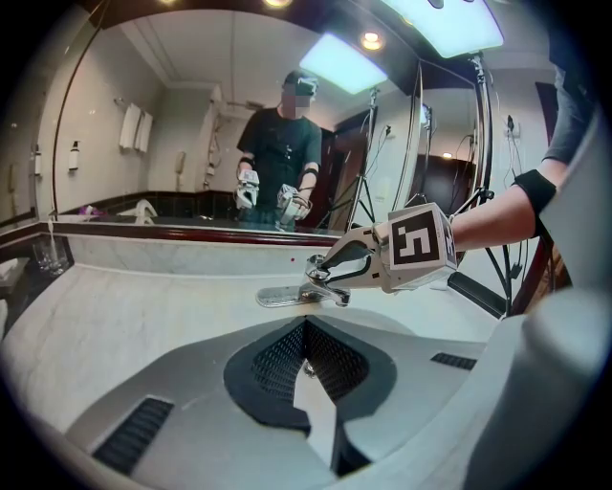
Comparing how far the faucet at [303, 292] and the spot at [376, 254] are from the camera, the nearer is the spot at [376, 254].
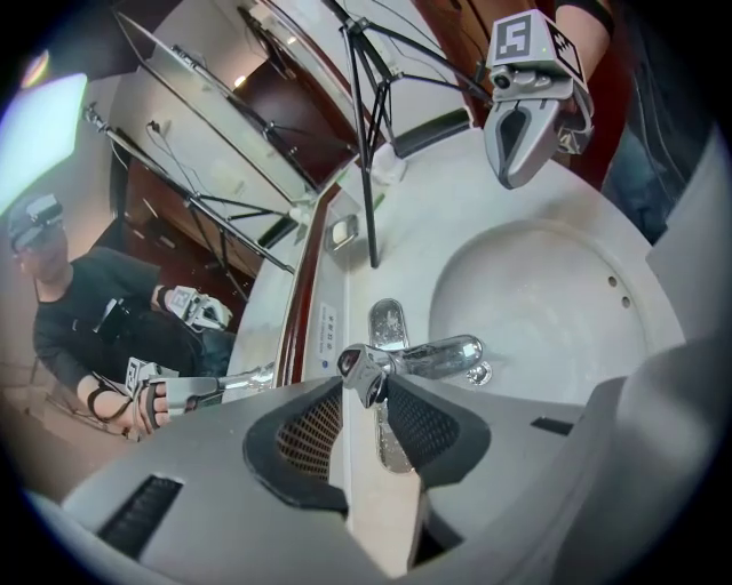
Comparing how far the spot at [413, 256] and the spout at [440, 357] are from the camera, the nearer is the spout at [440, 357].
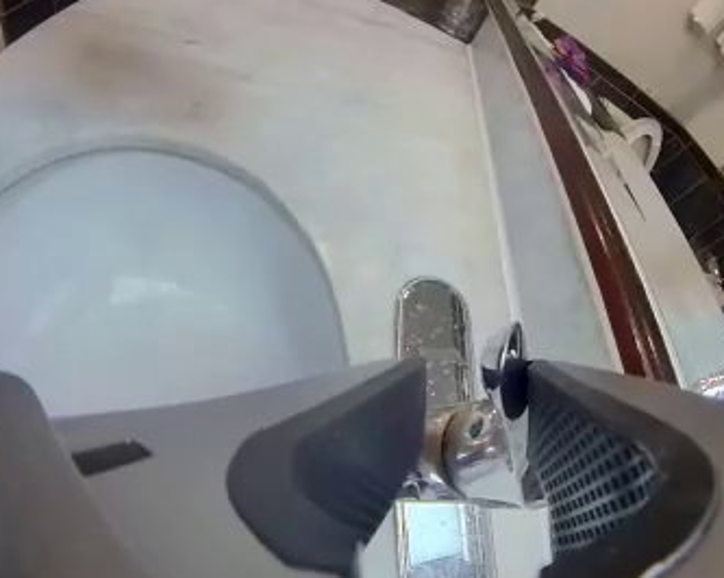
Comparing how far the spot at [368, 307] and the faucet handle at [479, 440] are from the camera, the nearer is the faucet handle at [479, 440].
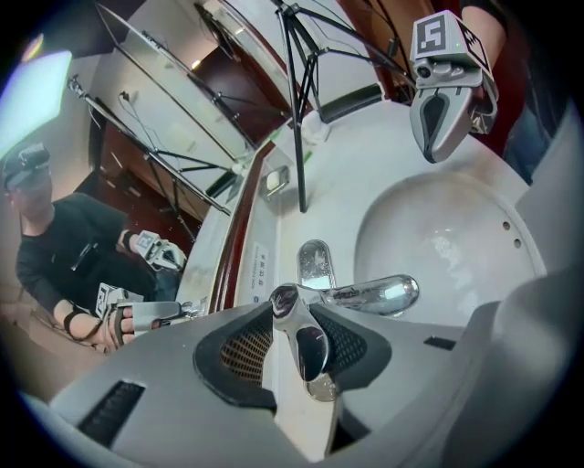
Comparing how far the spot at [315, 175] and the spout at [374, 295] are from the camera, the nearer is the spout at [374, 295].
